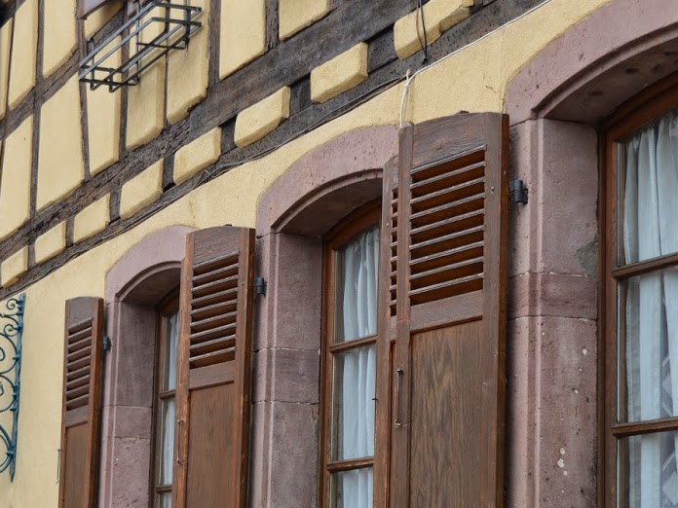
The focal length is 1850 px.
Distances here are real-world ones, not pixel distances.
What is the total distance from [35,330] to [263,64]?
3364 mm

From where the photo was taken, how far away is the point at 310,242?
717 centimetres

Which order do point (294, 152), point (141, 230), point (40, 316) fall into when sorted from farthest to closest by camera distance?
1. point (40, 316)
2. point (141, 230)
3. point (294, 152)

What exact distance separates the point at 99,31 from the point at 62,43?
29.1 inches

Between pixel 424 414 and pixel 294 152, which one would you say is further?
pixel 294 152

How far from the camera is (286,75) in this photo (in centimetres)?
720

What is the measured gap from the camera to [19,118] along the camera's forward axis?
1084 cm

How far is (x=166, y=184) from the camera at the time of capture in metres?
8.42

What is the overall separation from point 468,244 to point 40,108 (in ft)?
17.4

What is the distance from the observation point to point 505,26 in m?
5.69

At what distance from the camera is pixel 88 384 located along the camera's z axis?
9027 millimetres

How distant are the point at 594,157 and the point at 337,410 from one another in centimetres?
193

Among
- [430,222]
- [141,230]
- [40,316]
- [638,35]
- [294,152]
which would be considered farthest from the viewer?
[40,316]

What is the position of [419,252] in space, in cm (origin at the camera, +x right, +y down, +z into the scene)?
(25, 0, 585)

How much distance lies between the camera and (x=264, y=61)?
7430 millimetres

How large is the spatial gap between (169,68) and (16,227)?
267cm

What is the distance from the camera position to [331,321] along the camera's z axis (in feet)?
23.3

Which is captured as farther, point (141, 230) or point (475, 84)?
point (141, 230)

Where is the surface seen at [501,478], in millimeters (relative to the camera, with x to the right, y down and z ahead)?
(464, 643, 5303)

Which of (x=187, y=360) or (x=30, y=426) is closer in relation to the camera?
(x=187, y=360)

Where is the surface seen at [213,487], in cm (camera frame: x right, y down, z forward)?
(-50, 93, 737)

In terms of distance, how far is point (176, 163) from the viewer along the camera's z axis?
8.25 meters

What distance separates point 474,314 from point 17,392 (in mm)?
5408
